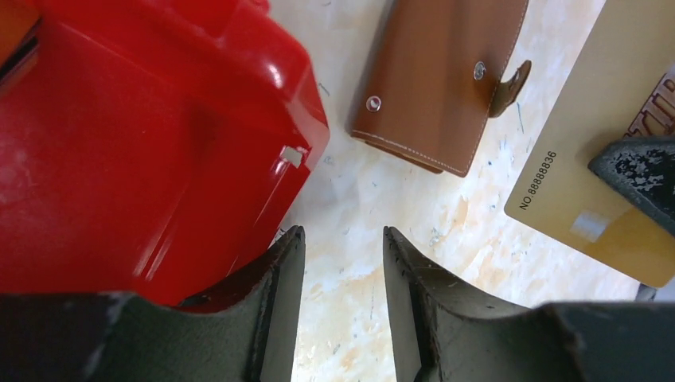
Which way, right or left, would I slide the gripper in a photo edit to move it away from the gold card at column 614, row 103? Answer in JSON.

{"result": "left"}

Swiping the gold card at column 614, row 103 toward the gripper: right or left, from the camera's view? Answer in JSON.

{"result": "left"}

